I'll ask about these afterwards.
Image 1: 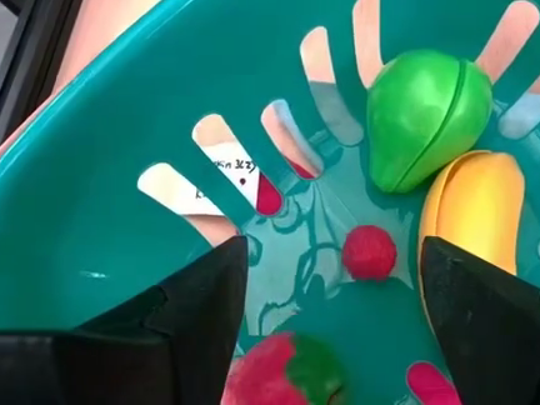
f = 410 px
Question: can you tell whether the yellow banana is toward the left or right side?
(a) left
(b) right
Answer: (b) right

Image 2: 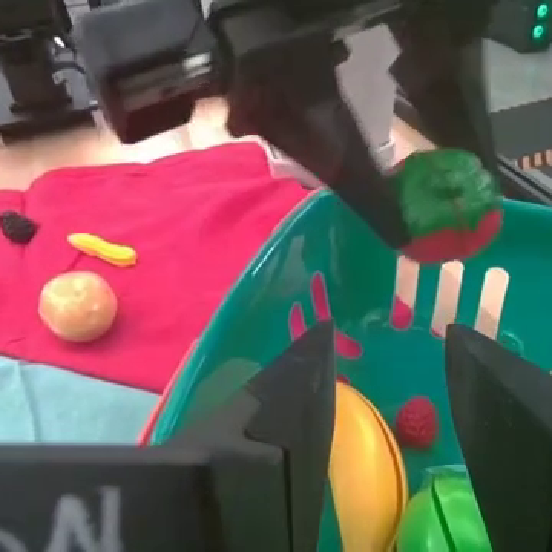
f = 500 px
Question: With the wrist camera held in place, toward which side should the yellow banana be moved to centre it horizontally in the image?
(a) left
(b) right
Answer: (a) left

